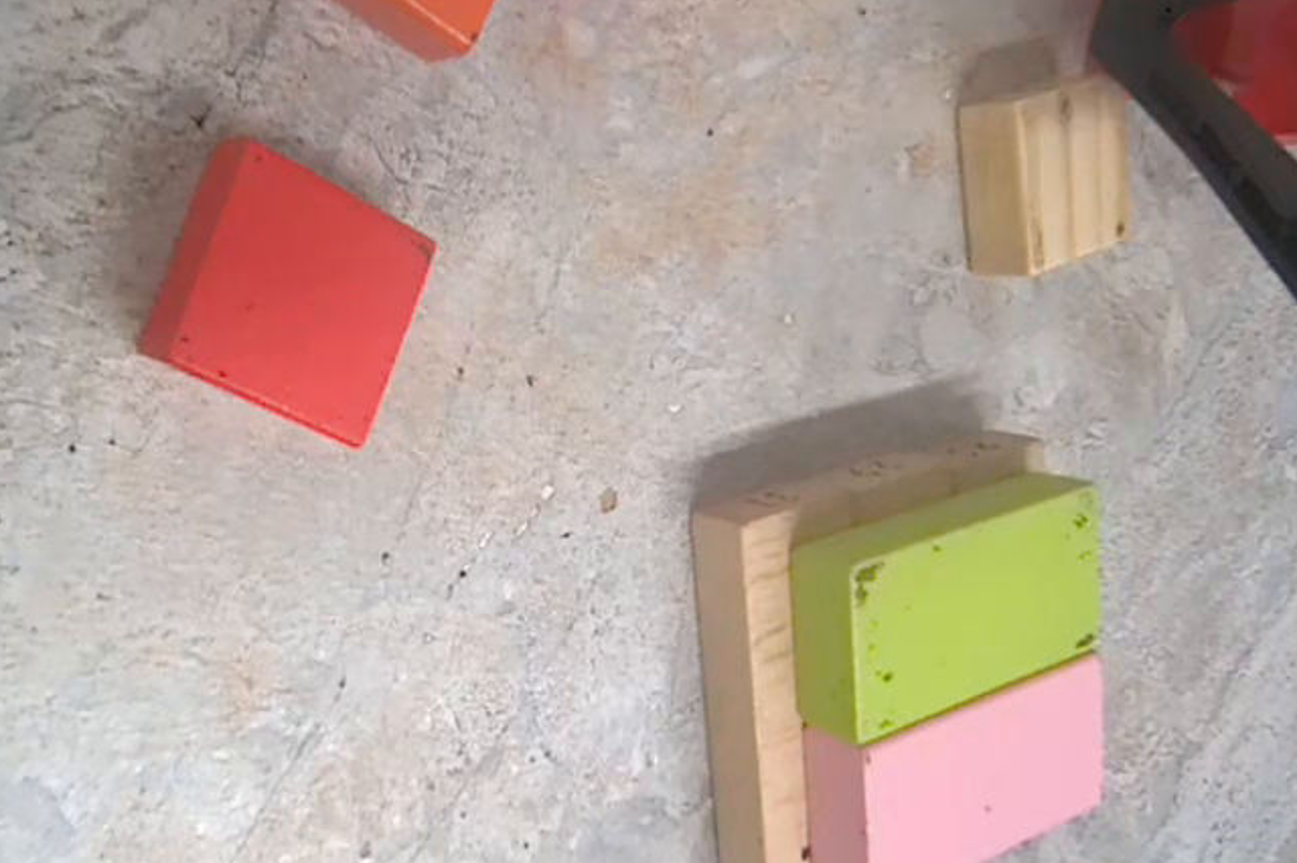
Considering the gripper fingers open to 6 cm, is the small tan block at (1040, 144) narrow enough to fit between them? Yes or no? yes
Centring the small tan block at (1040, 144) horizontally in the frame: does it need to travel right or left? left
